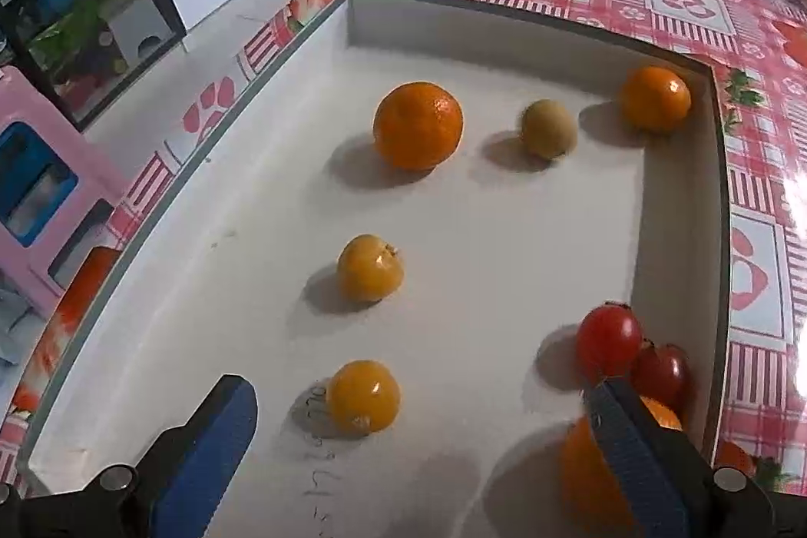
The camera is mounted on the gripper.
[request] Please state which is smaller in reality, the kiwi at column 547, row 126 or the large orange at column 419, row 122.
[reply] the kiwi
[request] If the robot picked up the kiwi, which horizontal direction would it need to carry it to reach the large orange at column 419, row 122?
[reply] left
